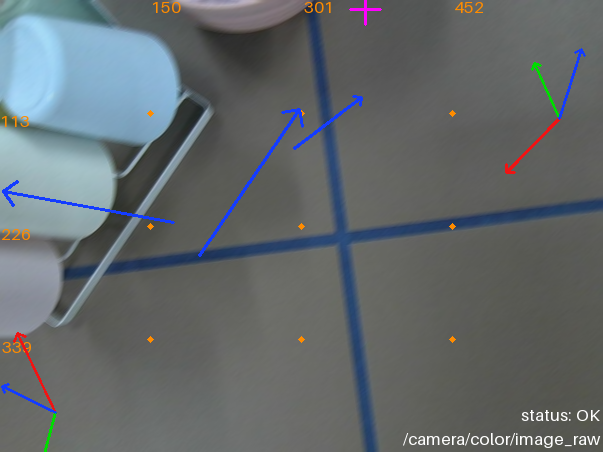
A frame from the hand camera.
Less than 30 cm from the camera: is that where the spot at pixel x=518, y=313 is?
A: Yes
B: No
B
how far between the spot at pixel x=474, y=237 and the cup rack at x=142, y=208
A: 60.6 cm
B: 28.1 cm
B
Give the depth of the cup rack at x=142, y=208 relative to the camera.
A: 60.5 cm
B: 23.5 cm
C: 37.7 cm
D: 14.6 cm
C
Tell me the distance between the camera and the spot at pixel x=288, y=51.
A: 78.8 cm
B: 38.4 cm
B
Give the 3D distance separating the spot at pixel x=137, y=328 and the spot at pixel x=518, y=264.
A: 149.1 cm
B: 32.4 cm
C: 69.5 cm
B
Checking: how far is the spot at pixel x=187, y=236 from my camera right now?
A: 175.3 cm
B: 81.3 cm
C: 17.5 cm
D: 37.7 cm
D
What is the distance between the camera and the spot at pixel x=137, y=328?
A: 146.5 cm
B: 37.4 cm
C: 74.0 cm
B
